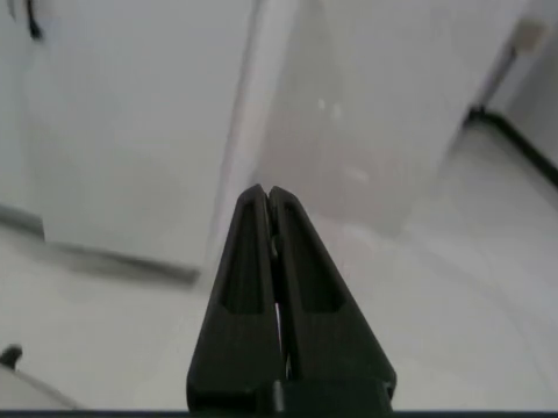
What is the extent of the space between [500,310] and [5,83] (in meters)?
1.480

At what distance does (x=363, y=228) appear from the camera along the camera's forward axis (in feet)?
4.584

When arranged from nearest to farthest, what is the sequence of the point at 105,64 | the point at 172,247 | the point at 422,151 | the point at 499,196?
the point at 105,64, the point at 172,247, the point at 422,151, the point at 499,196

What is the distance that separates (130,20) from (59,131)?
0.324m

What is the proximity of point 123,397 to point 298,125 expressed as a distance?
947 mm

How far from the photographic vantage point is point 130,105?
0.720 metres

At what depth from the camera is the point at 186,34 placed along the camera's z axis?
62.6 cm

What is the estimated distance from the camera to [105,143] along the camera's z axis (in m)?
0.781

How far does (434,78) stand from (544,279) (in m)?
0.846

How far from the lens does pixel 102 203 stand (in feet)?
2.890

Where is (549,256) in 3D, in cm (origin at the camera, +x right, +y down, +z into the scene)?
(104.6, 18.4, 156.3)

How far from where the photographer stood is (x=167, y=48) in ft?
2.119

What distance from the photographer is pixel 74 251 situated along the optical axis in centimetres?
95.9

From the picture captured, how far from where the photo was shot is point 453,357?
40.66 inches

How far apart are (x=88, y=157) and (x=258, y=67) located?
0.434m

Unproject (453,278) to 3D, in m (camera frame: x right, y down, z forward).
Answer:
(0.571, 0.228, 1.297)

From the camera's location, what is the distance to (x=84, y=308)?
2.749 feet

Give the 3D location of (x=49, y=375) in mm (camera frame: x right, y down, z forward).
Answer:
(-461, 336, 708)

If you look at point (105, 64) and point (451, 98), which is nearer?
point (105, 64)

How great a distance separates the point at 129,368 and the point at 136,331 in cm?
8.8

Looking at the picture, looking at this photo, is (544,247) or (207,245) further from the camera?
(544,247)

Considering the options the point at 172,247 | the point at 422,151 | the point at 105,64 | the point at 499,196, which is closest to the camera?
the point at 105,64

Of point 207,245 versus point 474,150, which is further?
point 474,150
